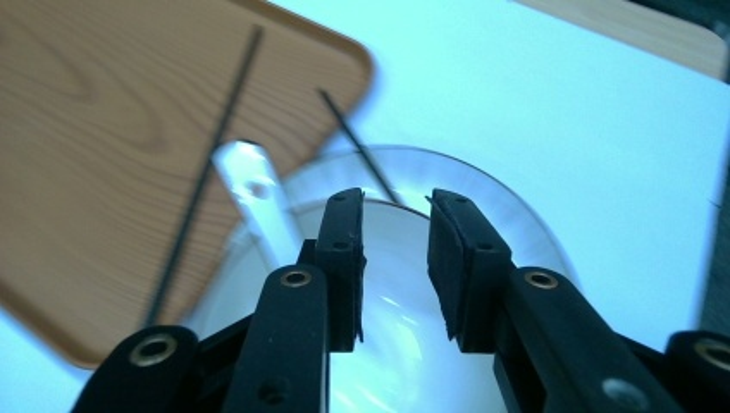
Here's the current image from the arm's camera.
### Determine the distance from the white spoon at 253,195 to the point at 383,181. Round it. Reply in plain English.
Taking depth into account, the white spoon at 253,195 and the point at 383,181 are 10 cm apart.

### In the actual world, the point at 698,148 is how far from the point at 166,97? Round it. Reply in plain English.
The segment joining the point at 698,148 and the point at 166,97 has a length of 38 cm.

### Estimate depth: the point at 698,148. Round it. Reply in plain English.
Looking through the camera, the point at 698,148 is about 26 cm away.

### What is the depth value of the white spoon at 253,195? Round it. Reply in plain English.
The estimated depth of the white spoon at 253,195 from the camera is 14 cm.

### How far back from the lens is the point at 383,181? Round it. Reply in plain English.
The distance between the lens and the point at 383,181 is 22 cm.

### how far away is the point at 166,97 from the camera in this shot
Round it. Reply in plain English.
Along the camera's viewing axis, the point at 166,97 is 27 cm out.

